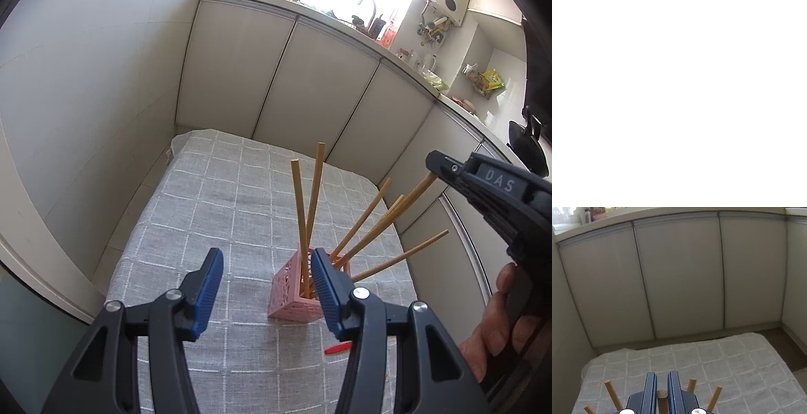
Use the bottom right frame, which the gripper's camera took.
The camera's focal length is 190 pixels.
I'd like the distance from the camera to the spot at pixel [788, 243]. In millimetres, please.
844

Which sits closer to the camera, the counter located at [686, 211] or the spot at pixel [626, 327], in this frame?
counter located at [686, 211]

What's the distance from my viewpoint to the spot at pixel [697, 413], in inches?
2.5

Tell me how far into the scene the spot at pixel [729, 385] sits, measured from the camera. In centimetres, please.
42.4

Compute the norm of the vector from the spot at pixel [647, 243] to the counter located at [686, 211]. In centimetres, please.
23.2

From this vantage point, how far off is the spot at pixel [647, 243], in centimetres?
80.2

